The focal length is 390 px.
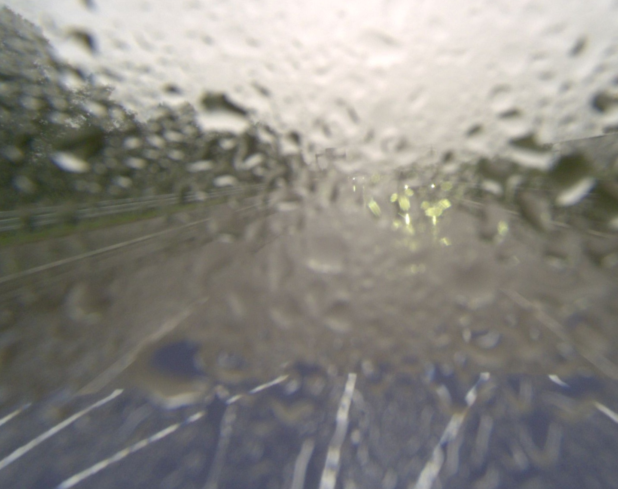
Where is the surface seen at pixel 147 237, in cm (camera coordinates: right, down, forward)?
(-469, -31, 1238)

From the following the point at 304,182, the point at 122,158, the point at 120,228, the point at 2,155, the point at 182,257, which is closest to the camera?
the point at 182,257

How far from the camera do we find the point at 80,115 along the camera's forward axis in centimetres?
3601

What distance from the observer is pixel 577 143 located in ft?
103

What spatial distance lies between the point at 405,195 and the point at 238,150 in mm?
52898

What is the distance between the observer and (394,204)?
1982cm

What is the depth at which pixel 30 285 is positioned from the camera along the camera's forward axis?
7490mm

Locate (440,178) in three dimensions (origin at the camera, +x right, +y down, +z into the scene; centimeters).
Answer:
(1204, -597, 3367)

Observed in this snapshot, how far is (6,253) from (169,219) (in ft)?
24.1

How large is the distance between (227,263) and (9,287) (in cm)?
345

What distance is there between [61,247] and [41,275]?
3.55 meters

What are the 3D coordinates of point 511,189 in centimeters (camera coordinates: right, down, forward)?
(903, -241, 1625)

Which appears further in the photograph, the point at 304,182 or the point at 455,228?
the point at 304,182

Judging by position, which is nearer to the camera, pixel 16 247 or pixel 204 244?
pixel 204 244

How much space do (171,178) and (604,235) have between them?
128ft

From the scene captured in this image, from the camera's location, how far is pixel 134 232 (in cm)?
1391

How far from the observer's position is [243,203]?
84.7 feet

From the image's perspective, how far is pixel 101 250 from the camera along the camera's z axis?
1061 cm

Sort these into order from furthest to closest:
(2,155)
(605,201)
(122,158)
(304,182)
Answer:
(304,182) > (122,158) > (2,155) > (605,201)

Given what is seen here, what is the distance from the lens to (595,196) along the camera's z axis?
10416mm

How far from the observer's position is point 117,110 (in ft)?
125

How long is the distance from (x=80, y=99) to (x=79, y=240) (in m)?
30.4

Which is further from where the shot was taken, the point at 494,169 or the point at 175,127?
the point at 175,127
